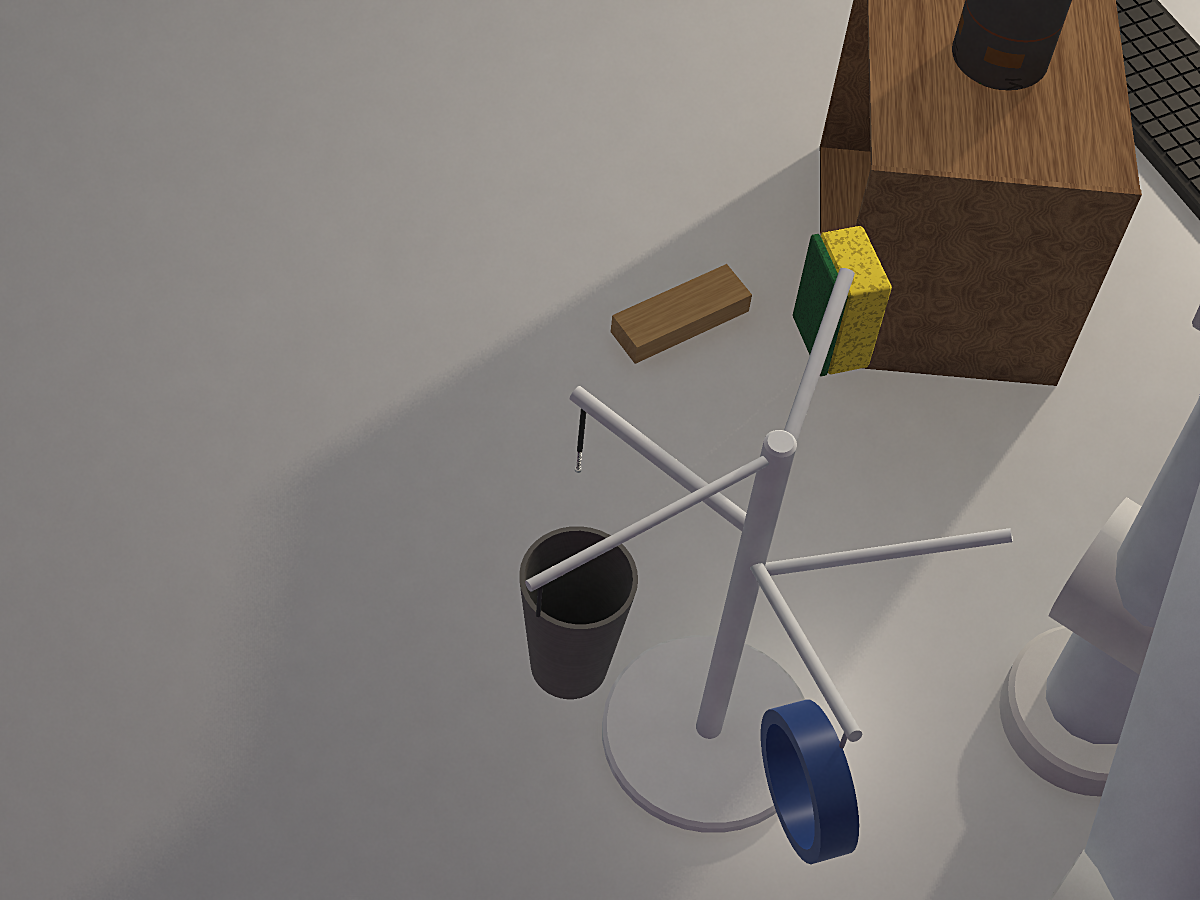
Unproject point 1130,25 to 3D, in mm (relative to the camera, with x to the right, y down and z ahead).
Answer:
(518, -415, 1849)

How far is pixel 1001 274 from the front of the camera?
4.910 ft

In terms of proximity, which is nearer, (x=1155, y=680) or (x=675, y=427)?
(x=1155, y=680)

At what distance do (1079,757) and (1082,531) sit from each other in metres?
0.22

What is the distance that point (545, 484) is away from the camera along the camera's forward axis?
1522 mm

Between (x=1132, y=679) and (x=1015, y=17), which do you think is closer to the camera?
(x=1132, y=679)

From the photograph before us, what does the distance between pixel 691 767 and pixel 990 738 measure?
0.758 feet

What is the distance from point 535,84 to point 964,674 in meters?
0.70

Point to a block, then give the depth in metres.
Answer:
(680,313), 1.600 metres

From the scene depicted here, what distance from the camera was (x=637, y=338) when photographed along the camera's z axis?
1.58 meters

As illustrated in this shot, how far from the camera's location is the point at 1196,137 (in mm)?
1765

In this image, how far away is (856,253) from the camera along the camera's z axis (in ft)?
4.02

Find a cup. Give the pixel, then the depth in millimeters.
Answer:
(576, 600), 1152 millimeters

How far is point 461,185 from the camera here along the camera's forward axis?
169.6cm

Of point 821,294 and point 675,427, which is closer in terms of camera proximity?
point 821,294

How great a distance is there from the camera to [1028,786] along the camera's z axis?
1.40 m

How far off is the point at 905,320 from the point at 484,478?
0.37 m

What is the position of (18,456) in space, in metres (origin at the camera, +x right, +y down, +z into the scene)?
(-0.462, 0.005, 1.505)

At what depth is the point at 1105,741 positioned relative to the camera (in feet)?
4.53
